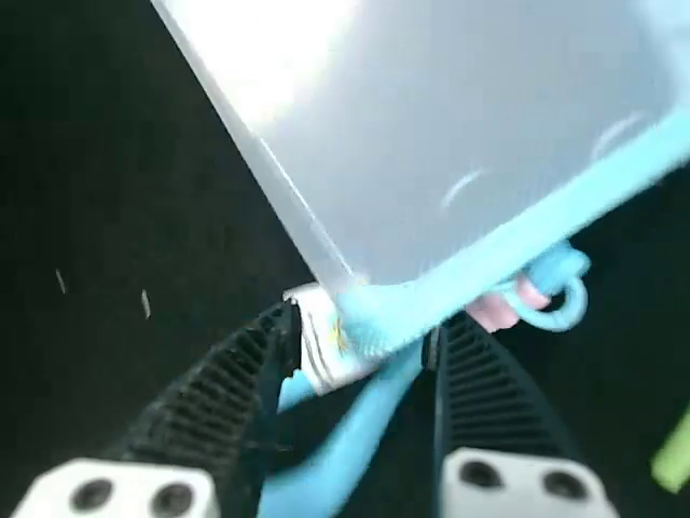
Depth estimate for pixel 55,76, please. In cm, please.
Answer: about 15.6 cm
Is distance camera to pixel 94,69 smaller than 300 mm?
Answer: yes
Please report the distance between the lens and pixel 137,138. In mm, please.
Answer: about 157 mm
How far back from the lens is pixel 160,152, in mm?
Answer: about 158 mm
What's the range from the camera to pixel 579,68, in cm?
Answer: about 15.9 cm
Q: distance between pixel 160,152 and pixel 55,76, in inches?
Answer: about 1.6 in
